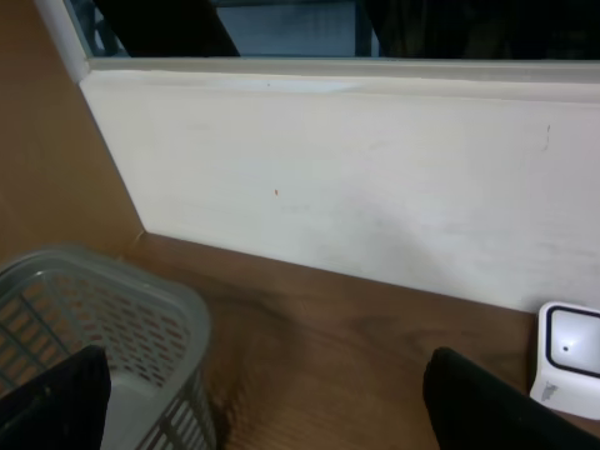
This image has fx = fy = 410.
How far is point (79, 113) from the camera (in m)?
0.721
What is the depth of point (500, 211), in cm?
55.1
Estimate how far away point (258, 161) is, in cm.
66.7
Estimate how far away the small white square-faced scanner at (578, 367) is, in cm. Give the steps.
Physical size ≈ 13.8 cm
Endpoints: (574, 414), (585, 307)
Size in pixels = sqrt((585 - 574)^2 + (414 - 307)^2) = 108 px
Depth = focal length * physical size / size in pixels = 410 * 13.8 / 108 = 52.4 cm
